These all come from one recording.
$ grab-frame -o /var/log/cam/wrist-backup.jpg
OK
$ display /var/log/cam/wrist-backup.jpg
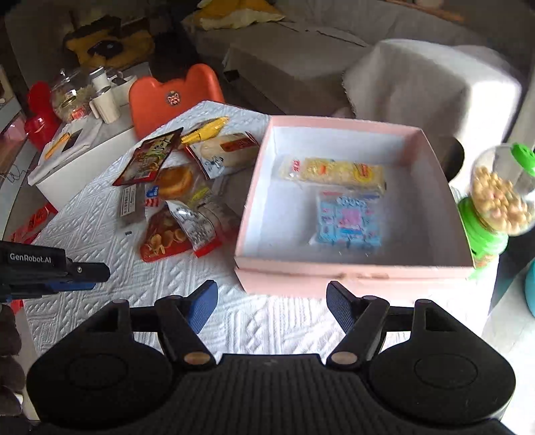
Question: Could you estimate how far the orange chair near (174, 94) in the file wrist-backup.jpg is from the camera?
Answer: around 63.4 centimeters

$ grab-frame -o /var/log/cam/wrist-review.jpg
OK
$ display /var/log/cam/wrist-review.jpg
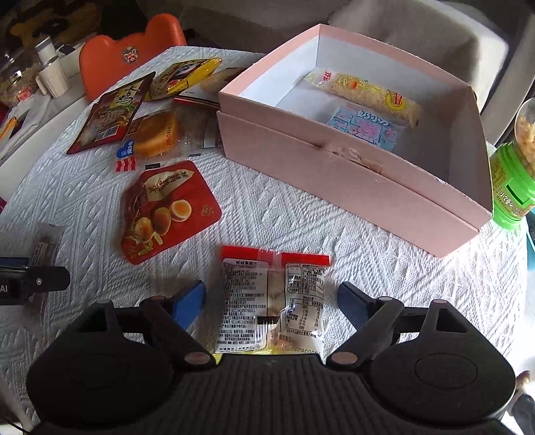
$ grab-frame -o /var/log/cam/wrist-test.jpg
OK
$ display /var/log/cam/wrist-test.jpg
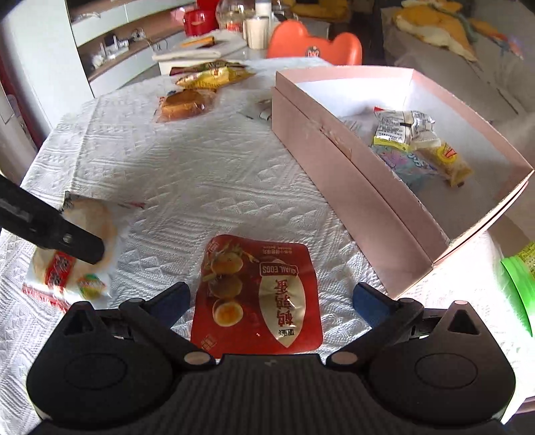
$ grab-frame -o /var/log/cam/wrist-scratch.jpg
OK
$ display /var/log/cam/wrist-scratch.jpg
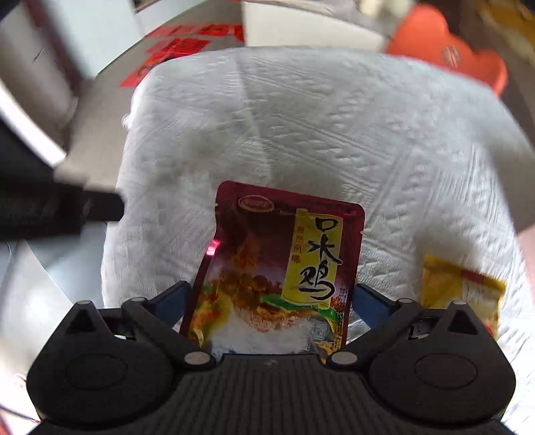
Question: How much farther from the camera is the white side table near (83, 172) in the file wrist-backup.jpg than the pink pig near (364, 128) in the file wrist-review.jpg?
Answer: 52.2 centimeters

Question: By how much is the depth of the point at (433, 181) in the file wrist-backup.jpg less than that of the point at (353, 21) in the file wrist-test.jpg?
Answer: 178.0 centimeters

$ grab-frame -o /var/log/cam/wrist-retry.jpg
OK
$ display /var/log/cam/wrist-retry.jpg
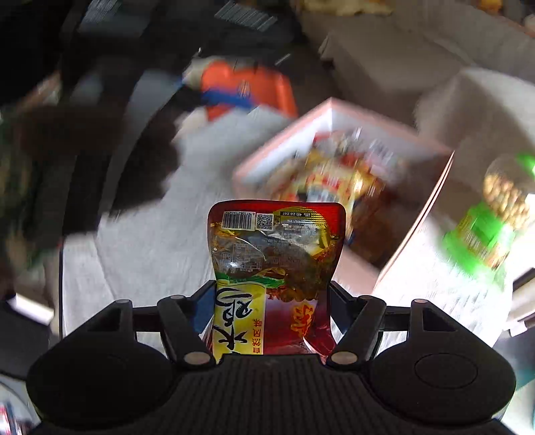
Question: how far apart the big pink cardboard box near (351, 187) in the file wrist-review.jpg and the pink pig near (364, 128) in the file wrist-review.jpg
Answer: around 8.6 centimeters

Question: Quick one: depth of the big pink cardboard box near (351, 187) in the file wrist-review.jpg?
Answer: around 16.2 centimeters

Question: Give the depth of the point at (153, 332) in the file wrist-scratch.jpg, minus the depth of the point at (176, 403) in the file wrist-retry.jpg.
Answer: 2.7 centimeters

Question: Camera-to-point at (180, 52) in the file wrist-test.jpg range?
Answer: around 76.6 centimeters

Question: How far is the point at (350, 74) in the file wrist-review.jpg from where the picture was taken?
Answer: around 24.4 centimeters

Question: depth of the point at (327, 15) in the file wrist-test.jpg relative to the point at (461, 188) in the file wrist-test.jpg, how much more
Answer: around 152.4 centimeters

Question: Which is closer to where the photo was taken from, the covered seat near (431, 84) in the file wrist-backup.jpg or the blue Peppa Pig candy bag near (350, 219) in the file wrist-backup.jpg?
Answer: the blue Peppa Pig candy bag

